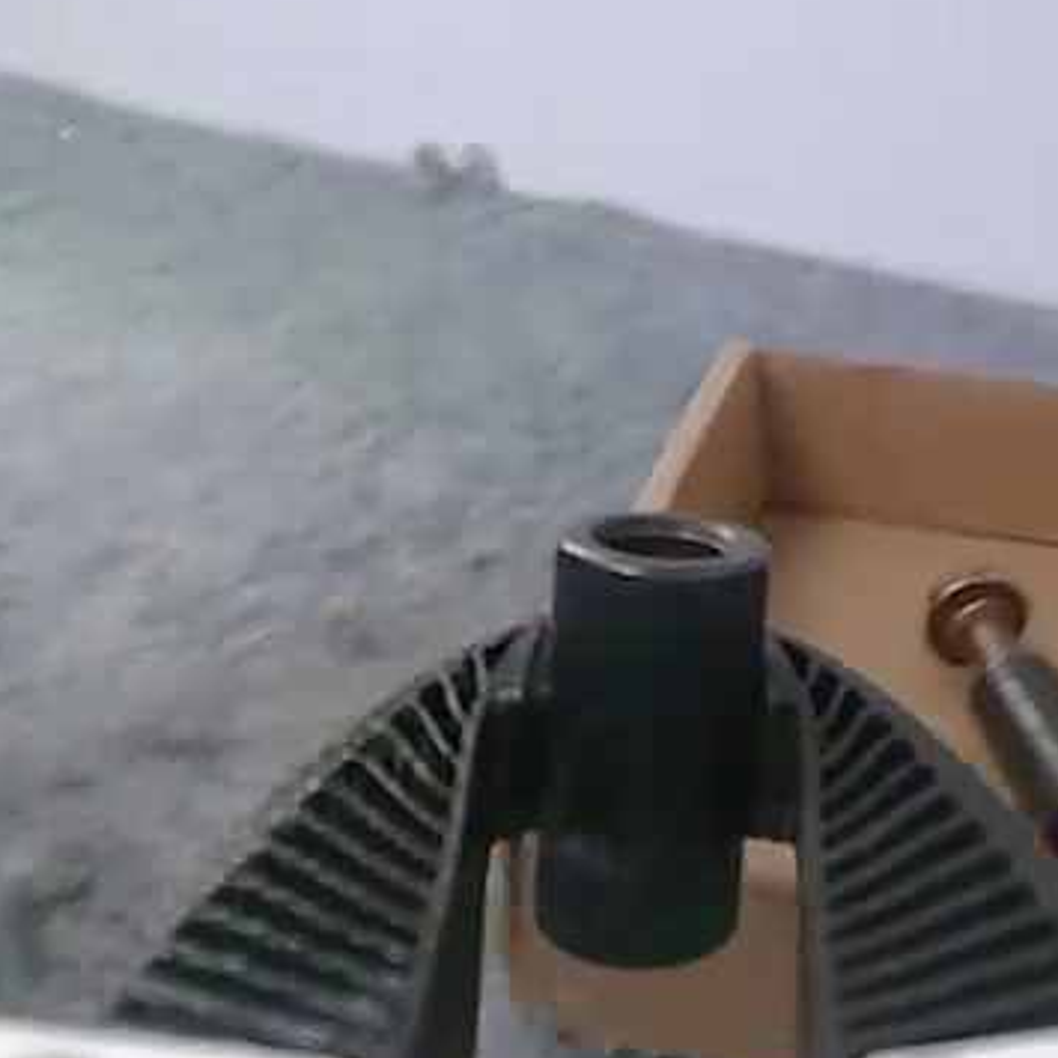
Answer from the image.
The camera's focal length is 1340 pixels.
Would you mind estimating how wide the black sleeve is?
About 0.019m.

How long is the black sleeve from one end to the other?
About 0.038m.

